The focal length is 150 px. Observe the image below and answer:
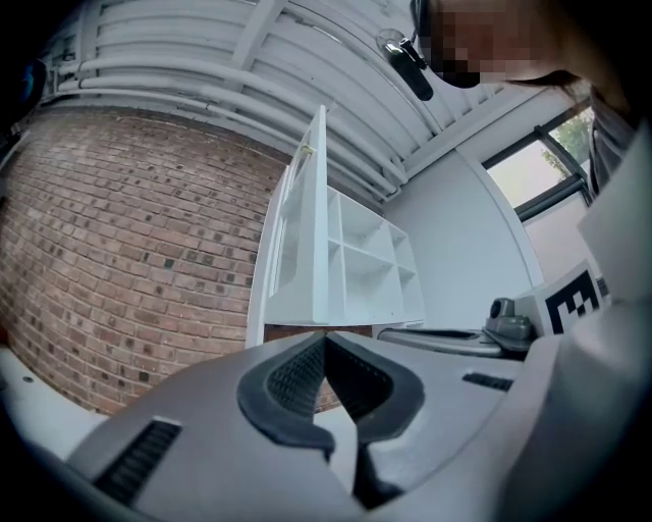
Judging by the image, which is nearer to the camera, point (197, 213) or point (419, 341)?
point (419, 341)

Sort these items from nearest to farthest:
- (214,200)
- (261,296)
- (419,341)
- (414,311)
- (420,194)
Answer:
(419,341) < (261,296) < (214,200) < (414,311) < (420,194)

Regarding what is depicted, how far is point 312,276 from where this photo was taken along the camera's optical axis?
0.498 ft

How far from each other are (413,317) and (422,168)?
1.556 meters

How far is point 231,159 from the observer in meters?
0.816

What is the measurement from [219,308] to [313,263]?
61.9 centimetres

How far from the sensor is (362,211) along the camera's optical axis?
906 mm

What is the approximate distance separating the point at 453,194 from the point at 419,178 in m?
0.485

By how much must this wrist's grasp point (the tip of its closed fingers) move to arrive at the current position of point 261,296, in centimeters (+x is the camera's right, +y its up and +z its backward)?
(-18.2, -4.6, -28.6)

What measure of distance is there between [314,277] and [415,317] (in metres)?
1.023

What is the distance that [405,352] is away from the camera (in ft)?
0.217

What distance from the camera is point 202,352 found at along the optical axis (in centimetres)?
45.4

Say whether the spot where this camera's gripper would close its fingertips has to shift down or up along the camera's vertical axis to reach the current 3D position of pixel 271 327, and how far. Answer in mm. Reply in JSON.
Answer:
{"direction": "down", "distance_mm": 259}

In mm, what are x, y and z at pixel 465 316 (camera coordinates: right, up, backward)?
(1054, -429, -886)

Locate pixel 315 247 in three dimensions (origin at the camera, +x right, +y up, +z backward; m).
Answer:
(-0.010, 0.013, -0.162)

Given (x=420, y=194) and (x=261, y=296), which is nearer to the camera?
(x=261, y=296)

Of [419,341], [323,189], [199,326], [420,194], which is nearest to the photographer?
[419,341]

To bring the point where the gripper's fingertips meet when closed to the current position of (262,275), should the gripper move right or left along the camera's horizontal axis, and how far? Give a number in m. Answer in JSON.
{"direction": "left", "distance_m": 0.199}

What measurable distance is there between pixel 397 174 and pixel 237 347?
68.42 inches

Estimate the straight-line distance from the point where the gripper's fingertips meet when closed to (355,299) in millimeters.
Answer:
835

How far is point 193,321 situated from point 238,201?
64.3 cm

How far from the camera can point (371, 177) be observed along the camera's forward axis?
1334mm

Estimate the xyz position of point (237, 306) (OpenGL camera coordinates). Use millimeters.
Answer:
(-379, -203, -603)

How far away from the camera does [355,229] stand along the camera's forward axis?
3.512ft

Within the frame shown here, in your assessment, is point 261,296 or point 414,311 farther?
point 414,311

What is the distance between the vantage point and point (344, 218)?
961mm

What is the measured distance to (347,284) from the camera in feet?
2.997
